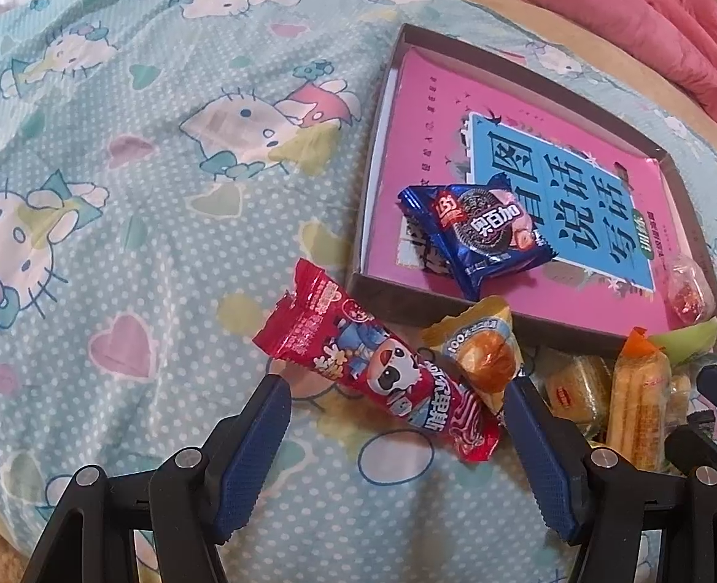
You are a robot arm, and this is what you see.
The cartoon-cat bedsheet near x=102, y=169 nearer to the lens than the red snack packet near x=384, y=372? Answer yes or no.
No.
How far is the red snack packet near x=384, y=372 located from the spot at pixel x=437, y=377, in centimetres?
2.4 centimetres.
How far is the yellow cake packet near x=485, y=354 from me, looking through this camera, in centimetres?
14.8 centimetres.
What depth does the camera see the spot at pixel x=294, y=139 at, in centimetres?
20.9 centimetres.
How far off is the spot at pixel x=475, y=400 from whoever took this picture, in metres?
0.156 metres.
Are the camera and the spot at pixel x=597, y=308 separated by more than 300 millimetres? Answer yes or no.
No.
